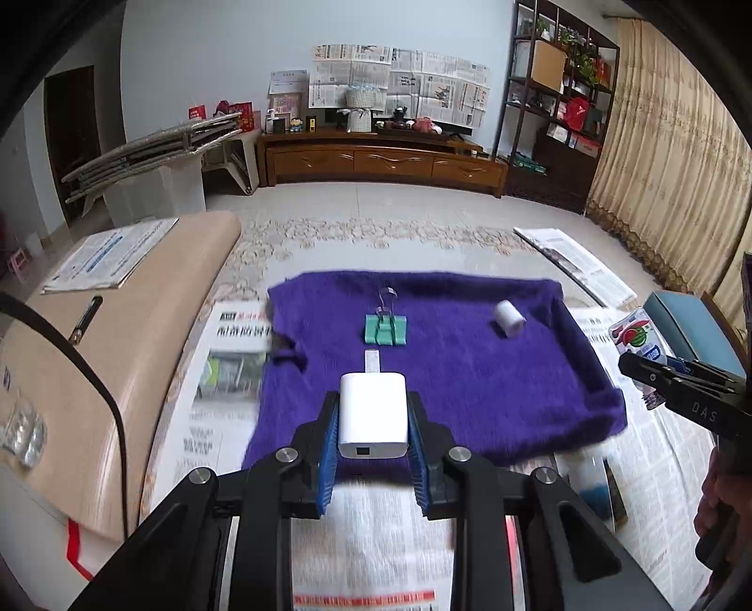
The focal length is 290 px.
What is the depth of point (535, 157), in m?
2.015
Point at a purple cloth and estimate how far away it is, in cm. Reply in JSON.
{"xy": [470, 376], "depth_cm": 27.0}
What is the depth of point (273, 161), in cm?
168.7
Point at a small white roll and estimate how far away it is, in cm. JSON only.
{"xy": [508, 318], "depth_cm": 30.2}
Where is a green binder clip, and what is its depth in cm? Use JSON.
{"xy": [386, 329], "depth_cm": 29.0}
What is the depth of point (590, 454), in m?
0.210
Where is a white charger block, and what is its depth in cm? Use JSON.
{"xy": [373, 414], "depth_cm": 10.1}
